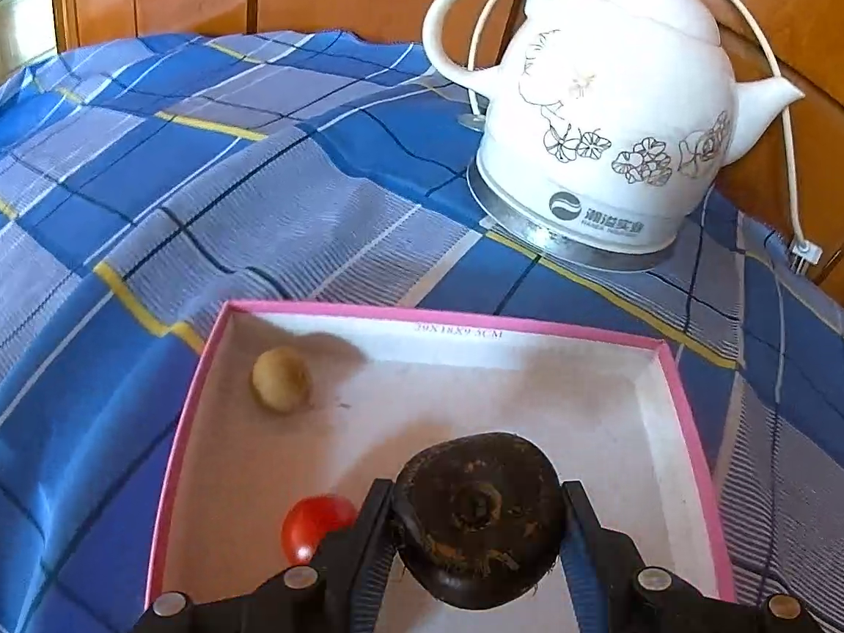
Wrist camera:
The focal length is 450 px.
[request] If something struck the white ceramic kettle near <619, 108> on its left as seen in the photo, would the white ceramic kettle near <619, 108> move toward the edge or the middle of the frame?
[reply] The edge.
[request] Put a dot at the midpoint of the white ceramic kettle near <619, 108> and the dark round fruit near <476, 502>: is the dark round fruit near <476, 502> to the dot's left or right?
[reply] Left.
